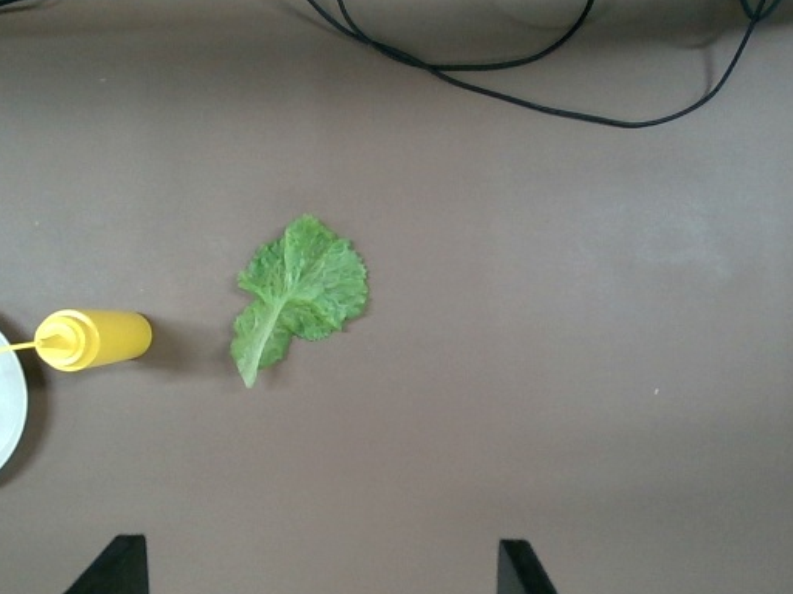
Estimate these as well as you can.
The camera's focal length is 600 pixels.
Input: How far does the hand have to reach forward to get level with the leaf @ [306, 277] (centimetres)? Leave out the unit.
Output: 43.4
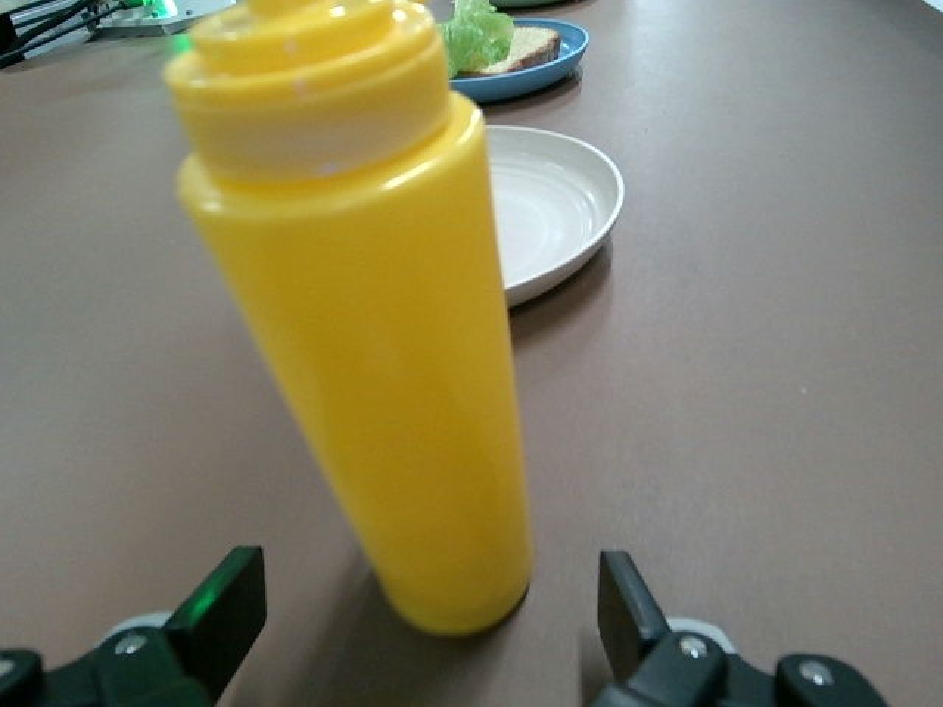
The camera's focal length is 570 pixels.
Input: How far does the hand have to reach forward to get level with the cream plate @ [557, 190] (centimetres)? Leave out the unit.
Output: 18.6
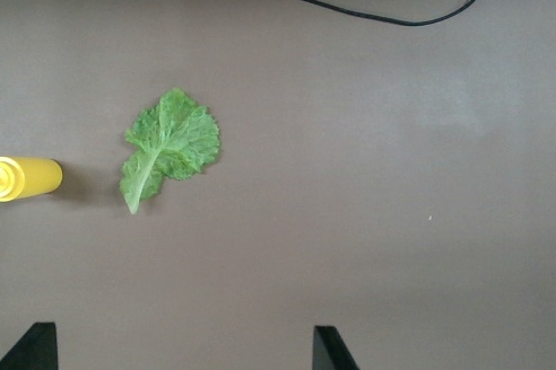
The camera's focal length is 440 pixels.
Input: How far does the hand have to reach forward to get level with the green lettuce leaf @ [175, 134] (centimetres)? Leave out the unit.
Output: 43.5
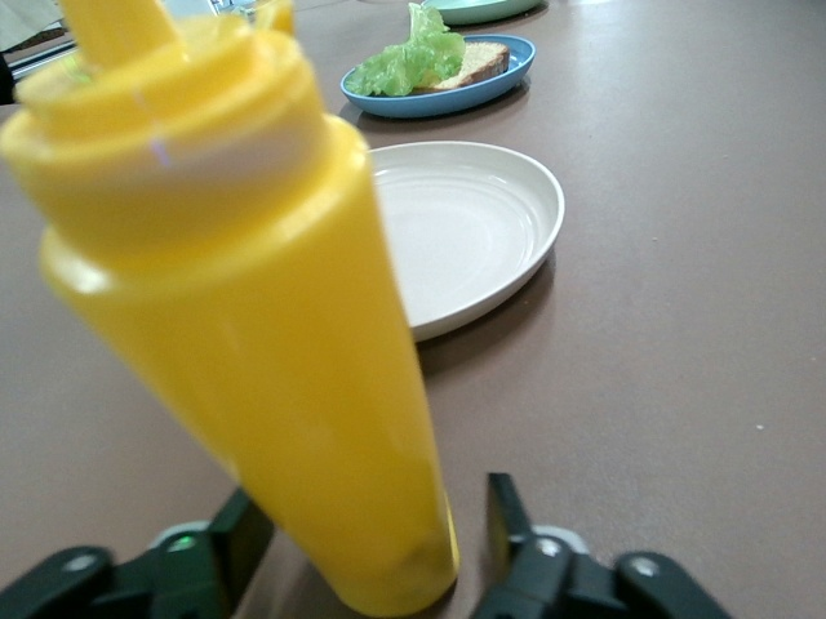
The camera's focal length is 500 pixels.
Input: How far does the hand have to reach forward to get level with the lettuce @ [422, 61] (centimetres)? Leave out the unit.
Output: 33.4
